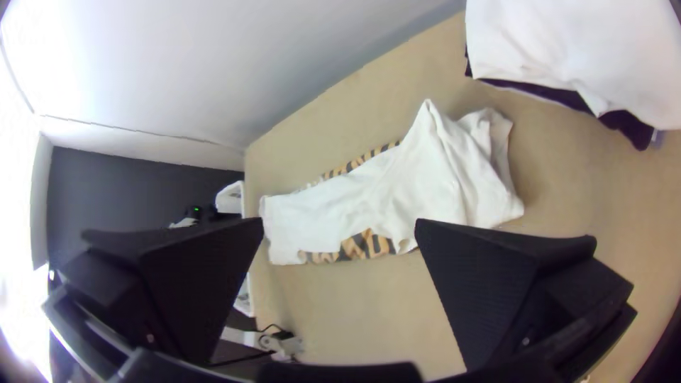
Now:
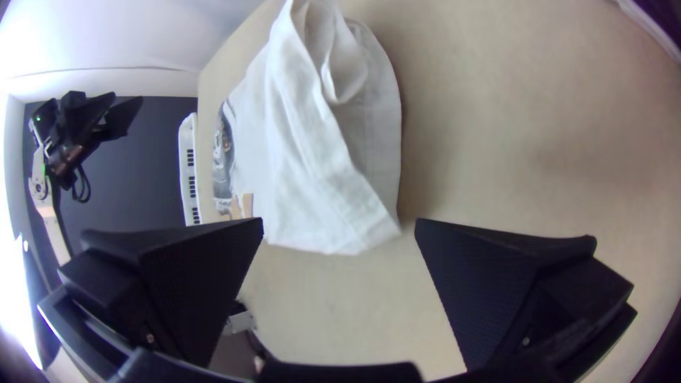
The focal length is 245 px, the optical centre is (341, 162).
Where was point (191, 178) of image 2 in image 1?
hidden
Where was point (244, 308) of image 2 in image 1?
[293, 335]
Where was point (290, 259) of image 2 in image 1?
[347, 272]
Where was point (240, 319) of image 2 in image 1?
[289, 344]
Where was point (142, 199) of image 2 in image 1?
hidden
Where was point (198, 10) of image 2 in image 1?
[250, 98]
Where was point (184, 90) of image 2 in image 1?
[214, 162]
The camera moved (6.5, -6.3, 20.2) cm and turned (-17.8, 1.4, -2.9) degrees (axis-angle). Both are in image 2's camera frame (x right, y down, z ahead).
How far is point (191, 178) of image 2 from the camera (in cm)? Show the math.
In image 1: hidden, so can't triangulate
Estimated depth ≈ 97.2 cm
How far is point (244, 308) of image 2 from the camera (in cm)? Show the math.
In image 1: (293, 335)
Lens distortion: too large to triangulate
Estimated depth ≈ 49.9 cm
